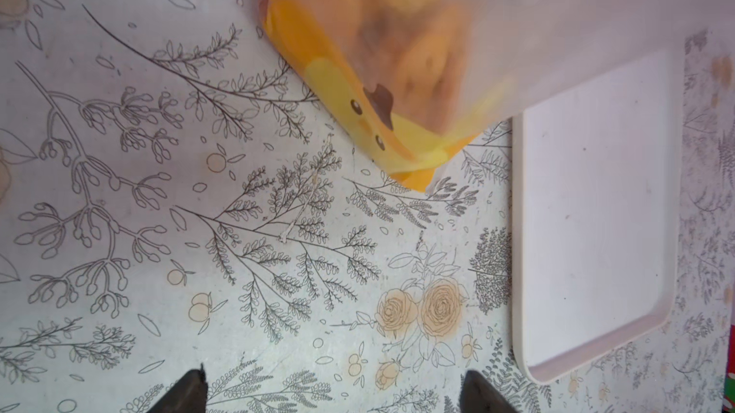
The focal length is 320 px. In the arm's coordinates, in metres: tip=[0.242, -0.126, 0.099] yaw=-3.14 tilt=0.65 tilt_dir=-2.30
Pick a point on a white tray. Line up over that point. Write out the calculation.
White tray: pixel (595, 142)
Going straight down, the gripper lands at: (262, 299)
Offset right in the image ≈ 0.305 m
Offset up in the image ≈ 0.100 m
Image right, in the arm's axes = (cos(yaw), sin(yaw)) = (cos(-3.14), sin(-3.14)) = (-1.000, -0.002)
Image up, in the arm's axes = (-sin(yaw), cos(yaw)) = (0.002, -1.000)
Move = offset right × image right + offset up × image up = 0.305 × (-1.000, -0.002) + 0.100 × (0.002, -1.000) = (-0.305, -0.101) m
New position = tip + move = (0.242, -0.126) + (-0.305, -0.101) = (-0.063, -0.227) m
Distance to move = √((-0.305)² + (-0.101)²) = 0.321 m
Already lined up (within 0.02 m)? 0.321 ≥ 0.02, so no
